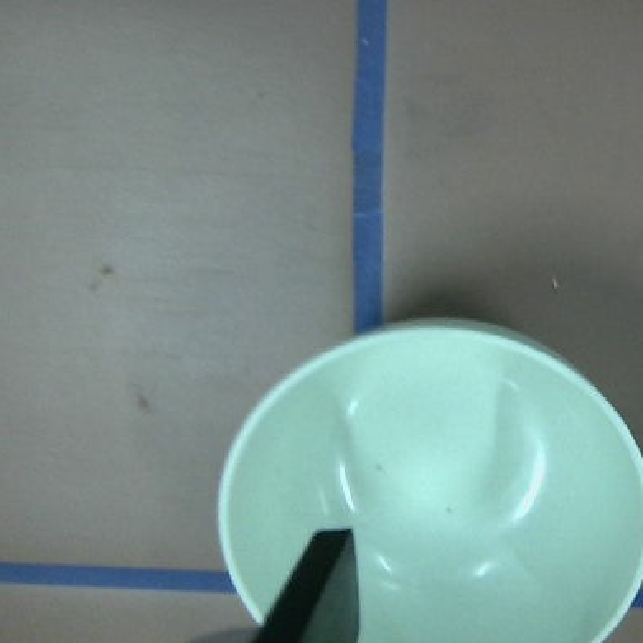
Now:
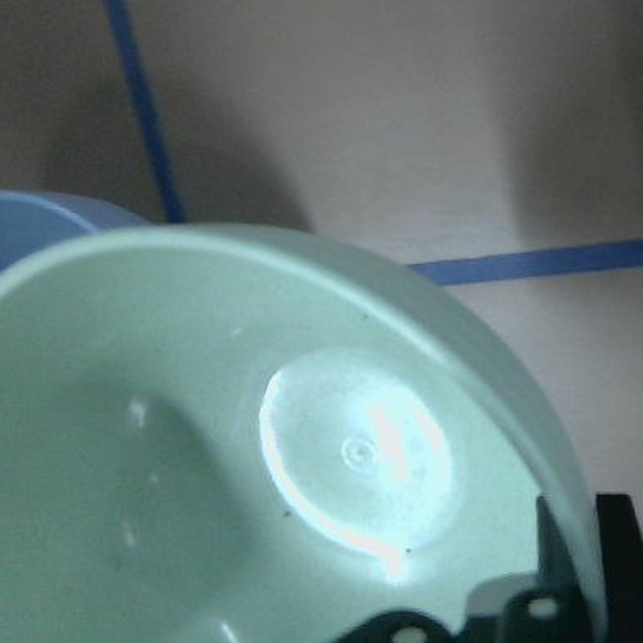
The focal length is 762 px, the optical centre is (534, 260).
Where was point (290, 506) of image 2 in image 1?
out of view
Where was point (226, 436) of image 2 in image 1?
out of view
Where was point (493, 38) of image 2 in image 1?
out of view
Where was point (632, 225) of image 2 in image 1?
out of view
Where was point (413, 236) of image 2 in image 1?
out of view
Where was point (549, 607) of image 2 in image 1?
on the gripper
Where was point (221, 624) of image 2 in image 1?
out of view
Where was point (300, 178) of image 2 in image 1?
out of view
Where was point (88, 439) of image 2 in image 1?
out of view
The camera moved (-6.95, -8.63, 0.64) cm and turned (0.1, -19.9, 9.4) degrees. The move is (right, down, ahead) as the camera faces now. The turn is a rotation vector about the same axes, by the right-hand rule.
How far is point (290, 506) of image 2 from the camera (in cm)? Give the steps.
In image 1: out of view, so can't triangulate
Depth by eye ≈ 19.5 cm
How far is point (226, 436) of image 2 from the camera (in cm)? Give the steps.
In image 1: out of view, so can't triangulate
Depth by eye ≈ 18.8 cm
